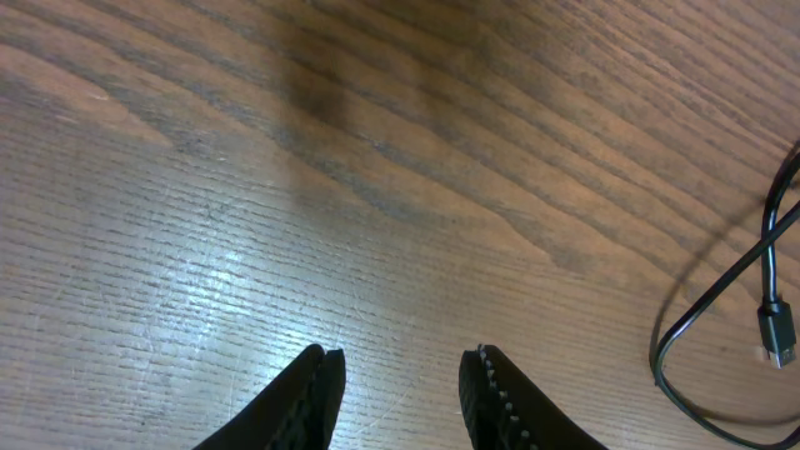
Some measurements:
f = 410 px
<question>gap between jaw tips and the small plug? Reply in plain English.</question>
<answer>The Euclidean distance from the gripper fingertips to the small plug is 24.6cm.</answer>
